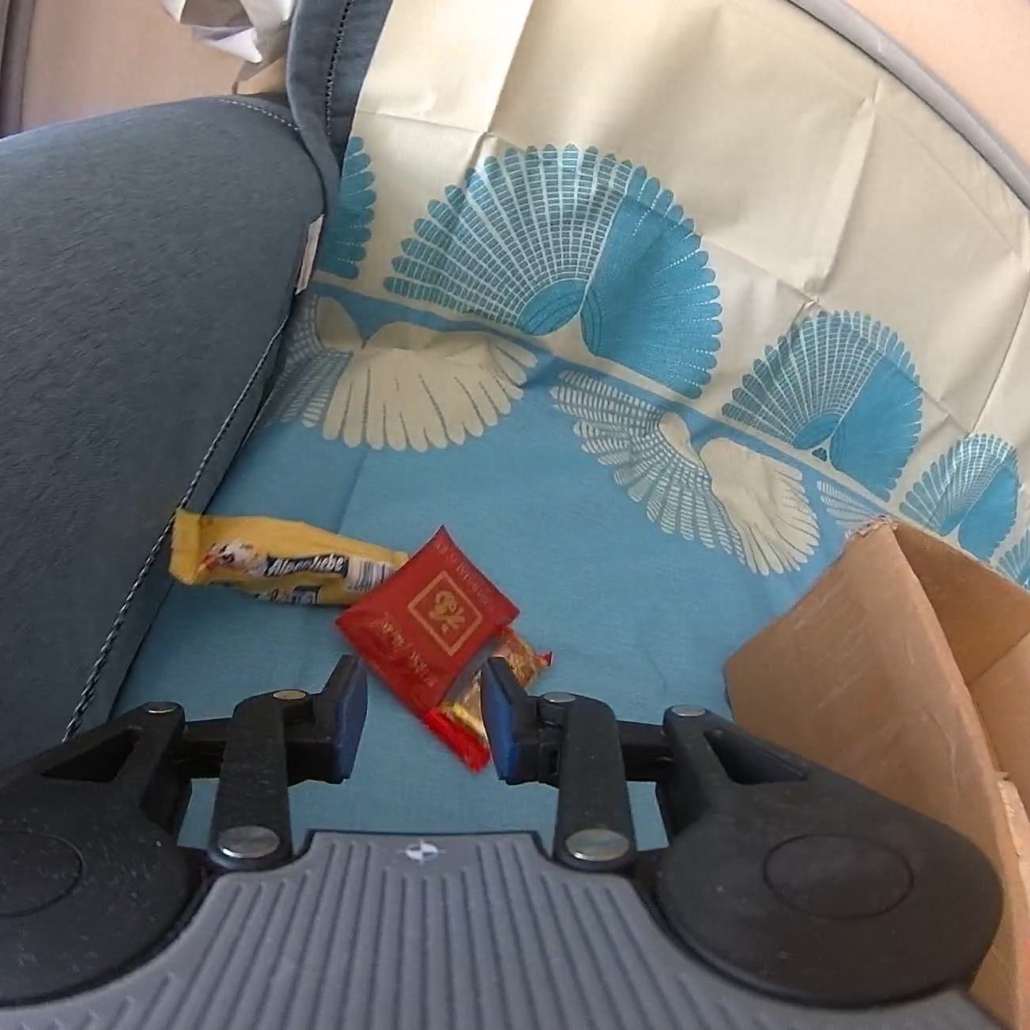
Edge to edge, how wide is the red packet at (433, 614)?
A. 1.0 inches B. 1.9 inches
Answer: B. 1.9 inches
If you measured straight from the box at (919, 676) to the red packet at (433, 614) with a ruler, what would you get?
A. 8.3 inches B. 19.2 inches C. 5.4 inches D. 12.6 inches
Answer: A. 8.3 inches
